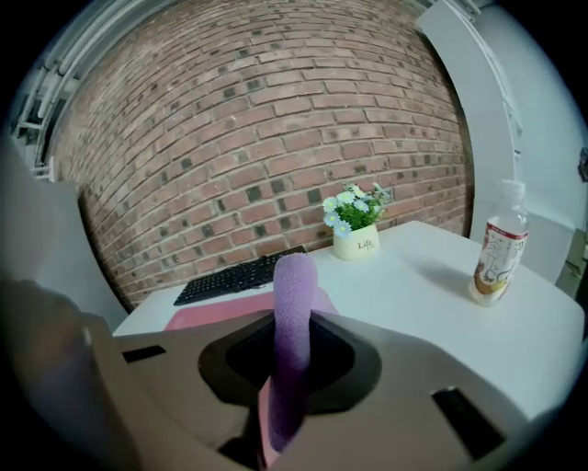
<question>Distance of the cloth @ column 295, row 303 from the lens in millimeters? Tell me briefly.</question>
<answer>Approximately 70 mm.</answer>
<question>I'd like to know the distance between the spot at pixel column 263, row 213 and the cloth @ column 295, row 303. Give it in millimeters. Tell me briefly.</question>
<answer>Approximately 389 mm.</answer>
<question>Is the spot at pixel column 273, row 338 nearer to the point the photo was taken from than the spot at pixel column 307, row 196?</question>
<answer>yep</answer>
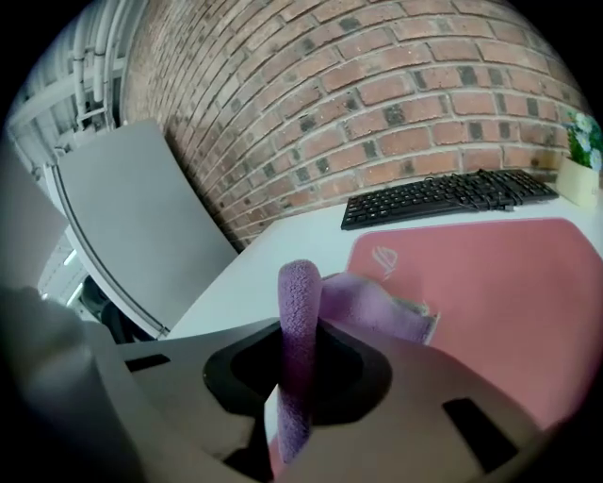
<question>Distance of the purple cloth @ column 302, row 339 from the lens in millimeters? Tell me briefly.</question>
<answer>Approximately 67 mm.</answer>
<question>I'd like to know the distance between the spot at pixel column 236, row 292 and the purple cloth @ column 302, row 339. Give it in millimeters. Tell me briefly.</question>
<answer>Approximately 237 mm.</answer>
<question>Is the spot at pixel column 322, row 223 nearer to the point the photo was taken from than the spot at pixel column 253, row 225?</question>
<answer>yep</answer>
